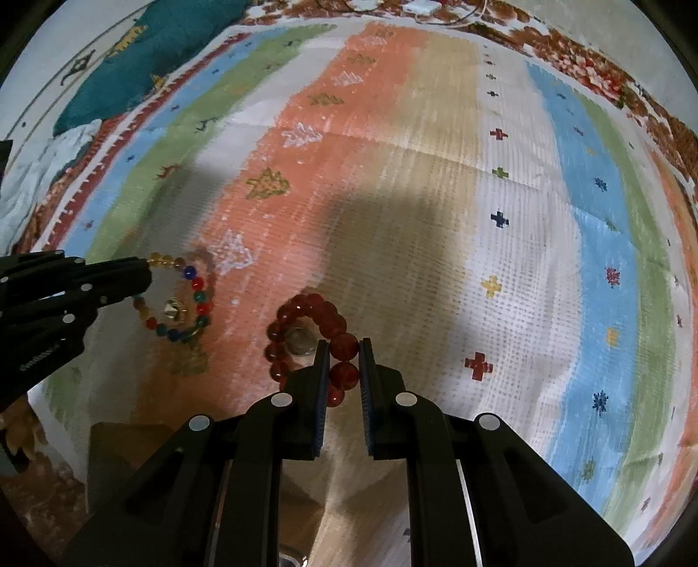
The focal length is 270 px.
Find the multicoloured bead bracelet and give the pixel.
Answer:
[183, 301]

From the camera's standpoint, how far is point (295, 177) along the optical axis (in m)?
0.21

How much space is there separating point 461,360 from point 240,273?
0.16 meters

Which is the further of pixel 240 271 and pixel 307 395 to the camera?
pixel 240 271

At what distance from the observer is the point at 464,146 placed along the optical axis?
0.21m

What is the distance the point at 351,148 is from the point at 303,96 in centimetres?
11.9

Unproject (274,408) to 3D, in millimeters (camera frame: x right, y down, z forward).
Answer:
(-22, 37, 73)

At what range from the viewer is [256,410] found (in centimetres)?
7.2

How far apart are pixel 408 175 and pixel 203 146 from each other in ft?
0.73

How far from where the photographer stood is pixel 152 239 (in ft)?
0.66

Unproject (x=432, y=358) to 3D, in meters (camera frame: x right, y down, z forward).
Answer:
(0.053, 0.045, 0.156)

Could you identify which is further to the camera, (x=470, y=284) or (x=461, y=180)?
(x=461, y=180)

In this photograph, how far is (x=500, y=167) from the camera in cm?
20.2

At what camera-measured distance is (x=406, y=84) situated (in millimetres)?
255

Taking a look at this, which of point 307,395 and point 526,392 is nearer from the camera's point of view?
point 307,395

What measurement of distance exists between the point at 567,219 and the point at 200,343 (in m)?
0.32

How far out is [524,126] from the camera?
223mm

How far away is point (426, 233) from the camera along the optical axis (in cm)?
18.6
